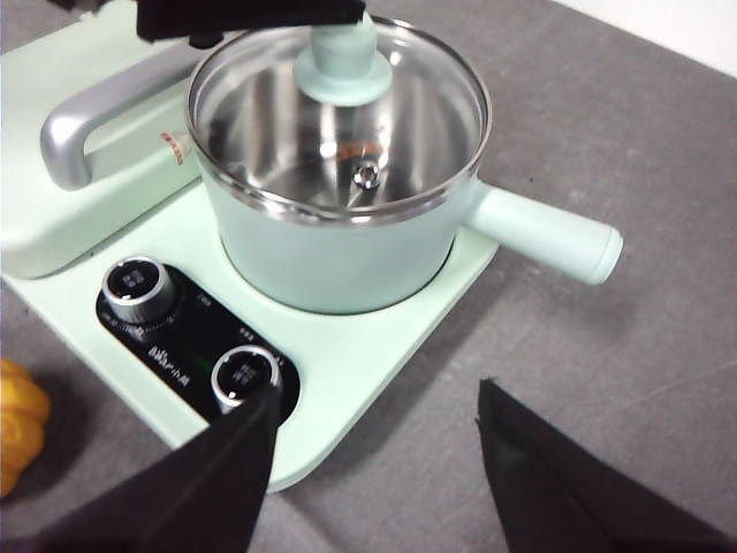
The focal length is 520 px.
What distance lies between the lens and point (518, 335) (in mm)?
367

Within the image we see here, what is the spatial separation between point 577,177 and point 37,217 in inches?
16.08

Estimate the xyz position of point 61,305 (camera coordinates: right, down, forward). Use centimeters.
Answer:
(-17.6, 1.7, 29.1)

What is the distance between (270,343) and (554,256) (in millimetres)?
161

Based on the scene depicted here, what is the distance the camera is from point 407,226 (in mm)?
247

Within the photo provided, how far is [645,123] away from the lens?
1.685 ft

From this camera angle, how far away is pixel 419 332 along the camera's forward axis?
0.983ft

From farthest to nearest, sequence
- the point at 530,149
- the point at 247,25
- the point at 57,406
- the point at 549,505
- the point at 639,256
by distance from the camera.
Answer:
the point at 530,149 > the point at 639,256 > the point at 57,406 > the point at 247,25 > the point at 549,505

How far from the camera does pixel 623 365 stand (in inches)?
14.15

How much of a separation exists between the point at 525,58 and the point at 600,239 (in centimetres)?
37.6

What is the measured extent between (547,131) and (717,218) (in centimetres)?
16.5

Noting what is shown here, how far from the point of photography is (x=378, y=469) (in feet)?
1.010

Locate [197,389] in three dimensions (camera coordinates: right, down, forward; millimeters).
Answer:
(-93, 59, 269)

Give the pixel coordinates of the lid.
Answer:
[335,111]

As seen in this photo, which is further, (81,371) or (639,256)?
(639,256)

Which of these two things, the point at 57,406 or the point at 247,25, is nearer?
the point at 247,25

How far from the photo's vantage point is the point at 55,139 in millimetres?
276

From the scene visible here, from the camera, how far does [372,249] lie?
255mm
